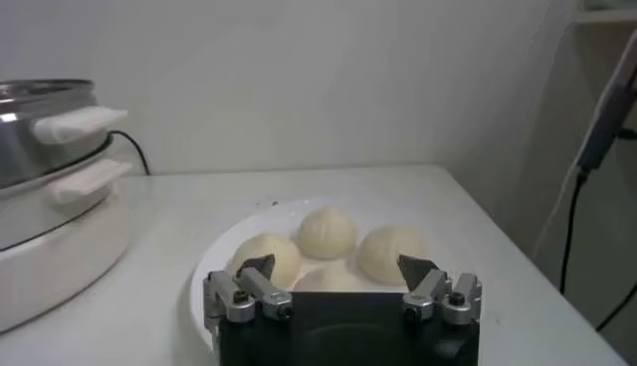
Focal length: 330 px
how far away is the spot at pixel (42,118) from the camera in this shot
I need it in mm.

308 mm

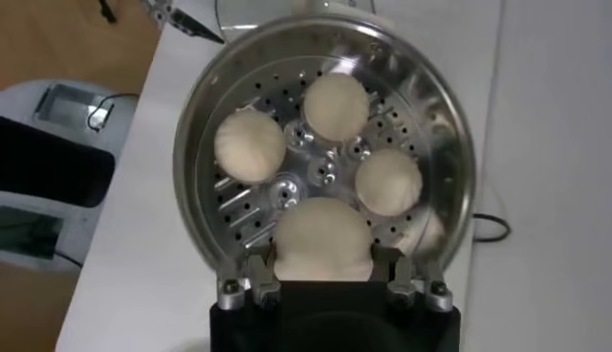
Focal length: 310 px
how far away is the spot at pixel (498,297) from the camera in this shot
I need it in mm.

523 mm

